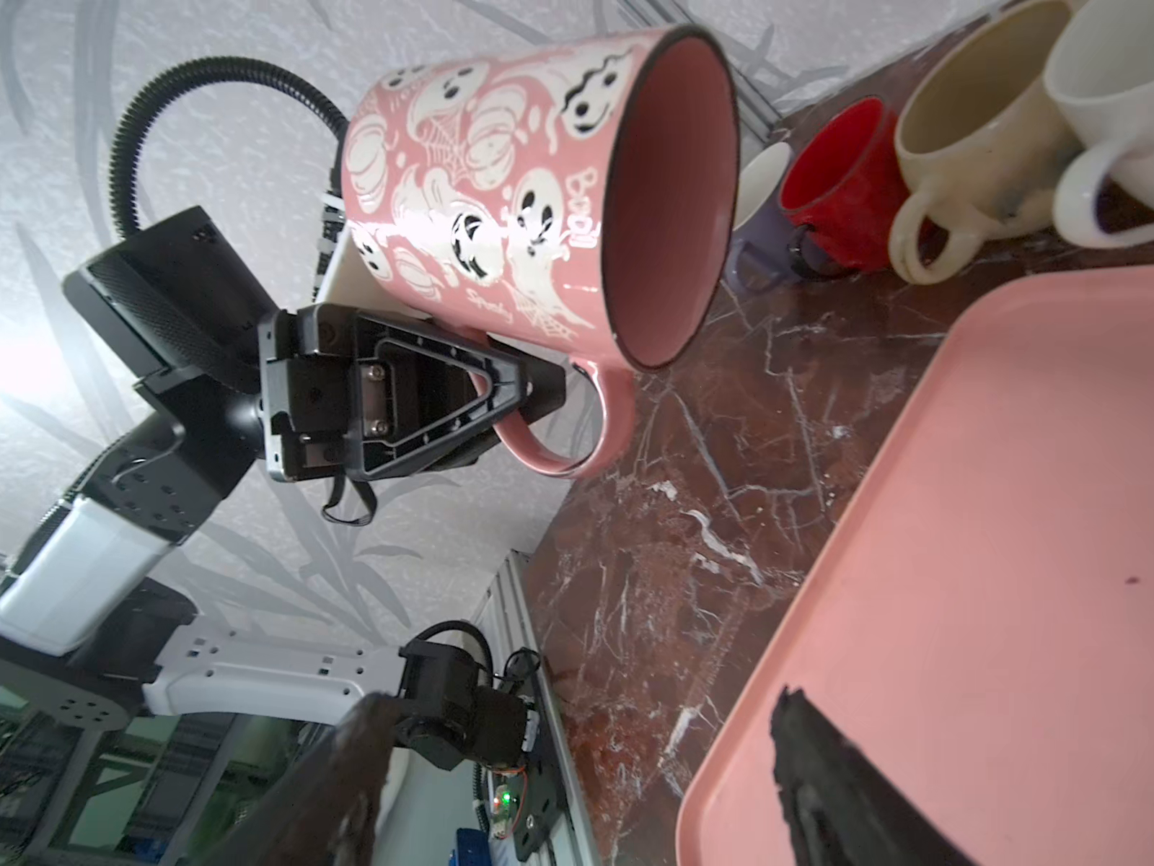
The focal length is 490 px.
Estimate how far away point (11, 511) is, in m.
0.619
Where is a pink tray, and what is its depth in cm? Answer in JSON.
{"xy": [1033, 633], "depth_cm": 21.1}
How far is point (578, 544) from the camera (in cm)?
61.8
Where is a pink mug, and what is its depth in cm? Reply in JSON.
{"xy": [543, 172], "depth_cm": 12.7}
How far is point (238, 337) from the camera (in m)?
0.235
